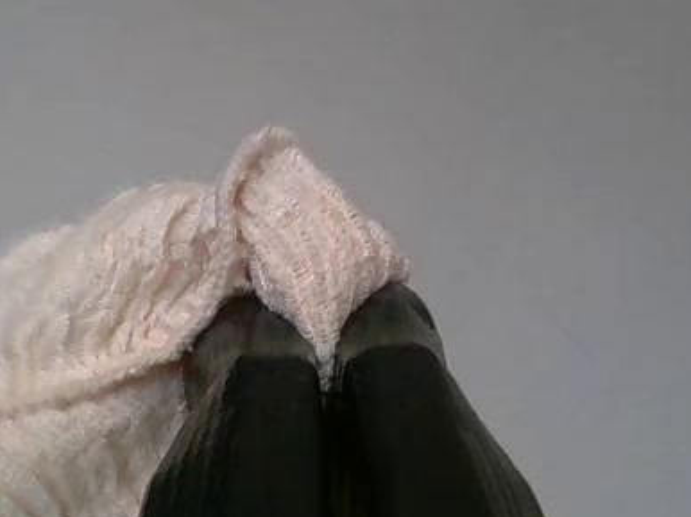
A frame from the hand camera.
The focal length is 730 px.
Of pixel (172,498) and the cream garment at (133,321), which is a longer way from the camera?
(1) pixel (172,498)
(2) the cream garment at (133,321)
2
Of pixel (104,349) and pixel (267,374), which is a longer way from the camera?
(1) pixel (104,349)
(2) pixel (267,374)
1
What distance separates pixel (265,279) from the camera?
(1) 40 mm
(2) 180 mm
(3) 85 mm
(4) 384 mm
3
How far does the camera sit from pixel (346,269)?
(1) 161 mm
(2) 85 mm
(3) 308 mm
2
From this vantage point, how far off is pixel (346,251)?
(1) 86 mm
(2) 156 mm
1
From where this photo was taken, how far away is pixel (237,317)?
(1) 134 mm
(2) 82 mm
2
